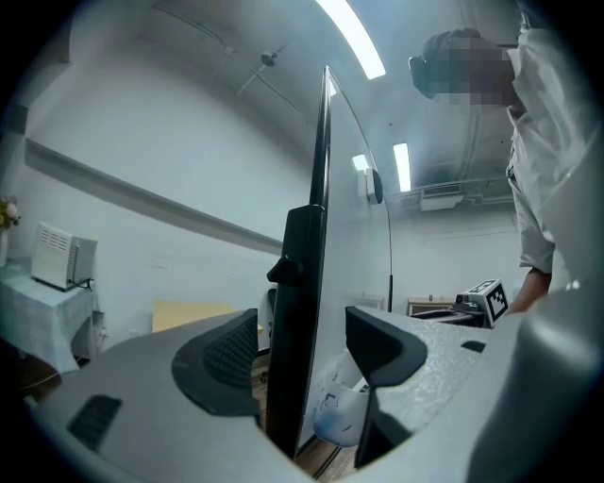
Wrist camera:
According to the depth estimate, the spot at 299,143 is 2.15 m from the camera.
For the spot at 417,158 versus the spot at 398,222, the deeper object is the spot at 398,222.
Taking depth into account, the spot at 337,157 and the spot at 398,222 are 4.22 m apart.
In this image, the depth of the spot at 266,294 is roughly 1.69 m.
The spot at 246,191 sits 1.49 m from the camera.
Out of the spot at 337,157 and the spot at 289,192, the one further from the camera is the spot at 289,192.
